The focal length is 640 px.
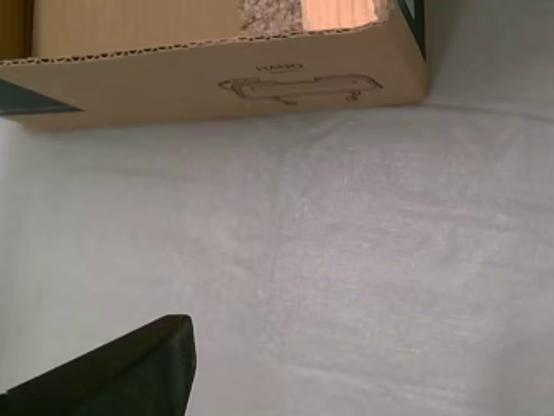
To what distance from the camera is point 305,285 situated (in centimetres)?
31.9

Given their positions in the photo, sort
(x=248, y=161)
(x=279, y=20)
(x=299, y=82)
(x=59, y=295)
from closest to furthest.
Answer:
(x=299, y=82)
(x=279, y=20)
(x=248, y=161)
(x=59, y=295)

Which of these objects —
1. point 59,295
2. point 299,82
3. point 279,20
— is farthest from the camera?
point 59,295

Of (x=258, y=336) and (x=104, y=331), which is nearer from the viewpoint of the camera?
(x=258, y=336)

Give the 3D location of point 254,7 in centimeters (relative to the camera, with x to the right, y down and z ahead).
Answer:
(-1.0, -9.7, 31.7)

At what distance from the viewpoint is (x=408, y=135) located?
31.0cm

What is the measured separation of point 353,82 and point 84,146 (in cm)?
17.1

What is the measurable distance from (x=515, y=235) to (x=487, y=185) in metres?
0.03

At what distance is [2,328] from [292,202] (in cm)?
18.4

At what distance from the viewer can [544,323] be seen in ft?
0.90

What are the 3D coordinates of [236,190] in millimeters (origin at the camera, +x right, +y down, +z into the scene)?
(-20, -9, 339)

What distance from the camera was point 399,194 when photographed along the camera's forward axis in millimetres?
308

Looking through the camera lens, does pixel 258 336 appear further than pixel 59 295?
No

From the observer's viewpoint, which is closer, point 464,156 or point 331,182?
point 464,156

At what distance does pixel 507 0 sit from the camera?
0.986ft

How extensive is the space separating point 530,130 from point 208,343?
19.2 cm

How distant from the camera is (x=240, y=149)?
1.119 ft

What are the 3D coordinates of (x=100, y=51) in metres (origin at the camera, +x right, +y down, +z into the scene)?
(-0.096, -0.086, 0.372)

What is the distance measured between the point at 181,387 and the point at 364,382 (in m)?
0.21

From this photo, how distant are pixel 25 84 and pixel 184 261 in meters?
0.11

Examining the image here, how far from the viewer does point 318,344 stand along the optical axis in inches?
12.30

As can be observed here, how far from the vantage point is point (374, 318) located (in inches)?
11.96

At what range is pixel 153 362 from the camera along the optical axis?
0.304 ft
